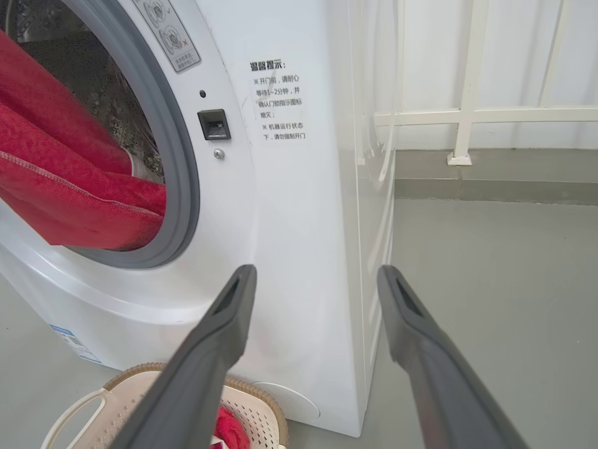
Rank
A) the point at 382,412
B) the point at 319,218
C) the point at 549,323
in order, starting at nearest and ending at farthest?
1. the point at 319,218
2. the point at 382,412
3. the point at 549,323

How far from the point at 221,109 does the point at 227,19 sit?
0.212 ft

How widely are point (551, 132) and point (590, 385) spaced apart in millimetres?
946

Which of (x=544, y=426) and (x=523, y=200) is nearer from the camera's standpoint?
(x=544, y=426)

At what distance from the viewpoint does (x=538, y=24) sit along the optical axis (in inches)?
36.21

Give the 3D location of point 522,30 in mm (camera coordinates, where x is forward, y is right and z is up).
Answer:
(941, 689, 599)

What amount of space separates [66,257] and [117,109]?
384 mm

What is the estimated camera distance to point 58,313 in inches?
20.93

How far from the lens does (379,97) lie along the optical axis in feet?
1.165

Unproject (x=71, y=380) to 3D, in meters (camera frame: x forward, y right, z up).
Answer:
(0.635, -0.493, -0.336)

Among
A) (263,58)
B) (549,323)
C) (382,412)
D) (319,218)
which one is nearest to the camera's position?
(263,58)

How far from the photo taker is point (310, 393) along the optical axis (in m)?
0.394

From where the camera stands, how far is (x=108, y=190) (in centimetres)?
32.6

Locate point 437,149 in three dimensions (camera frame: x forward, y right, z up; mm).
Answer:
(1190, 535, 287)

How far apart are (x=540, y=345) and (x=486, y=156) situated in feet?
2.535

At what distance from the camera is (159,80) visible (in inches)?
9.63

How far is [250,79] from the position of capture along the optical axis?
200mm

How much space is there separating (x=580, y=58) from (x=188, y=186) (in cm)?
124.0

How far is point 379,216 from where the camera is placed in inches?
17.90

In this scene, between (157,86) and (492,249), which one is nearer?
(157,86)

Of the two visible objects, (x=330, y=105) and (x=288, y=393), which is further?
(x=288, y=393)

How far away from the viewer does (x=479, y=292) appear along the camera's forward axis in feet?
2.206

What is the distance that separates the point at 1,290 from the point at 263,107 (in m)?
1.266
